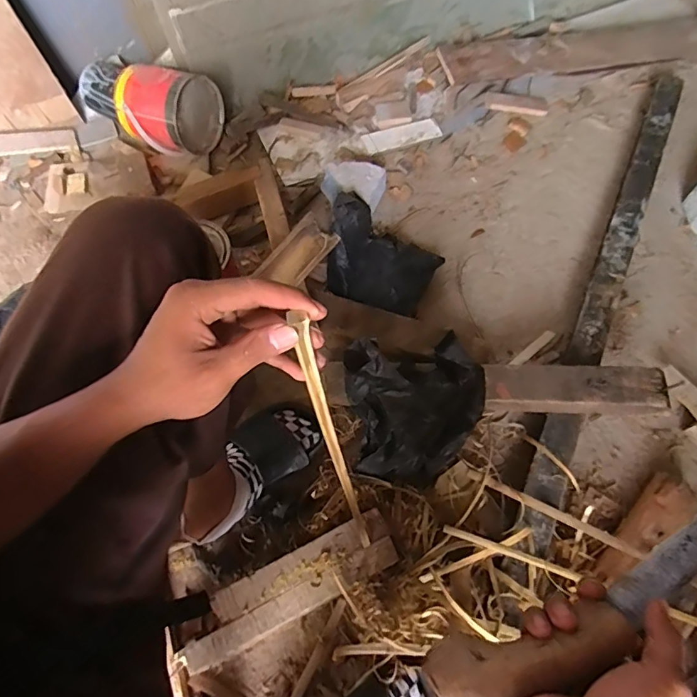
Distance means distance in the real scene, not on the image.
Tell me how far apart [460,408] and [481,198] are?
21.11 inches

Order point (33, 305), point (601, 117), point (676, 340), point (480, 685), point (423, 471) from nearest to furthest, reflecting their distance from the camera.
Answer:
1. point (480, 685)
2. point (33, 305)
3. point (423, 471)
4. point (676, 340)
5. point (601, 117)

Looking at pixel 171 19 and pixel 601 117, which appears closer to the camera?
pixel 171 19

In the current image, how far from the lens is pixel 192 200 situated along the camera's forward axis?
892mm

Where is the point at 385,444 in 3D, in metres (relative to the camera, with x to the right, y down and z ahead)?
(0.055, 0.143, 0.697)

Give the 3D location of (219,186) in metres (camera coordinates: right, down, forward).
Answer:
(-0.246, -0.308, 0.892)

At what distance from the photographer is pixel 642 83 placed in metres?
1.115

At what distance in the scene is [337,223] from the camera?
85.3cm

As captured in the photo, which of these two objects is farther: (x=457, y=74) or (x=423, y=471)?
(x=457, y=74)

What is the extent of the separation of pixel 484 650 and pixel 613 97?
1252 millimetres

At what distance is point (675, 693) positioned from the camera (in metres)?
0.248

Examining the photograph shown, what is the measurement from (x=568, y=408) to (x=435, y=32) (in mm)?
970

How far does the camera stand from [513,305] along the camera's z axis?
88.9 cm

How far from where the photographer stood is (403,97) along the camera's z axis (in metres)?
1.101

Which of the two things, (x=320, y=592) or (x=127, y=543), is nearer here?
(x=127, y=543)

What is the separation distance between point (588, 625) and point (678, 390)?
2.017 feet

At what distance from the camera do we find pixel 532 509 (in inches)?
26.67

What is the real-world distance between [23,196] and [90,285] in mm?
860

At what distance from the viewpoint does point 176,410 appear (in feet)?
0.991

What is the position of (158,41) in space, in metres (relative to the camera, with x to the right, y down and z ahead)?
(-0.434, -0.703, 1.076)

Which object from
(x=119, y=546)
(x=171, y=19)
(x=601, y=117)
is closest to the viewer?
(x=119, y=546)

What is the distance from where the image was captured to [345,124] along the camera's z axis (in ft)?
3.520

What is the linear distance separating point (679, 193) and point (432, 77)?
609 millimetres
